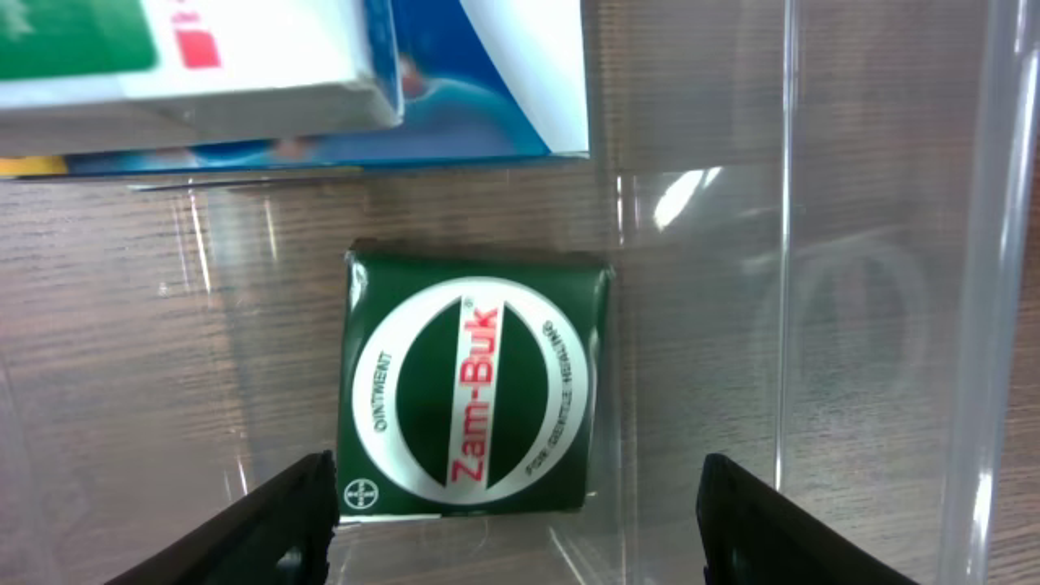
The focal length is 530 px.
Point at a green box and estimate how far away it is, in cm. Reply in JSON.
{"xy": [475, 333], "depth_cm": 11.9}
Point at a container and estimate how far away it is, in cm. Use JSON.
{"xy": [797, 197], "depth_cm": 16.6}
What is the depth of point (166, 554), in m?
0.060
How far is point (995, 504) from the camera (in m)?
0.203
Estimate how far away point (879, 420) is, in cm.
18.6
